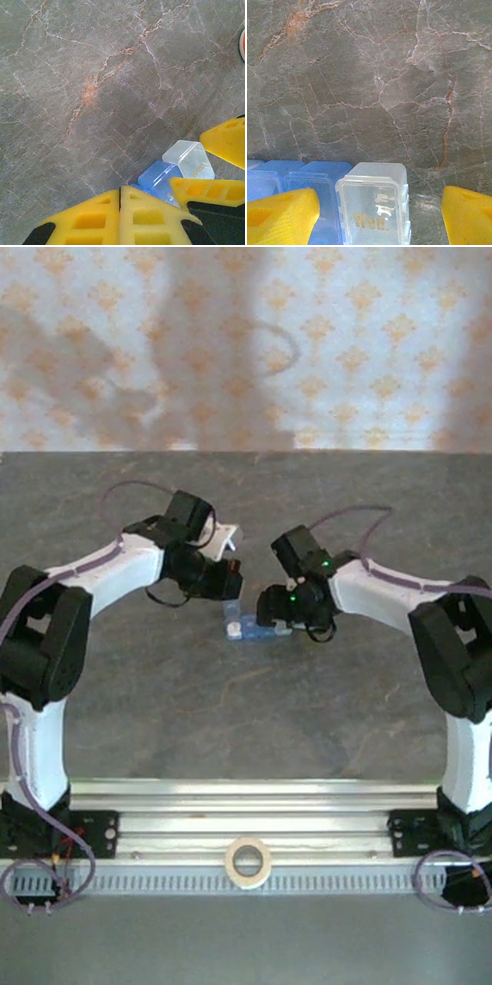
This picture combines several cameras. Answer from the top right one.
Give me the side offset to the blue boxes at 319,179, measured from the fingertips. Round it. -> Roughly 1 inch left.
